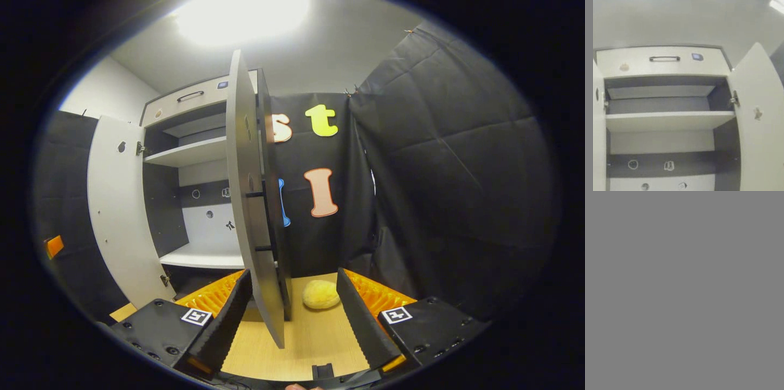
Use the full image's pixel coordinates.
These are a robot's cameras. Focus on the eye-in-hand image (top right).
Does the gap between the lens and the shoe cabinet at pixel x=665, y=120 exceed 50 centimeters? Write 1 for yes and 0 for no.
1
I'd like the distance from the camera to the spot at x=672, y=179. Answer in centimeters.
73.8 centimeters.
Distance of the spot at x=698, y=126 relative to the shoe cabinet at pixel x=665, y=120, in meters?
0.197 meters.
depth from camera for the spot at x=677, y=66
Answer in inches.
29.6 inches.
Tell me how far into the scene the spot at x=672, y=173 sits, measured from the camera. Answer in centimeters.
74.8 centimeters.
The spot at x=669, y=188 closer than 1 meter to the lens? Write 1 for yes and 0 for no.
1
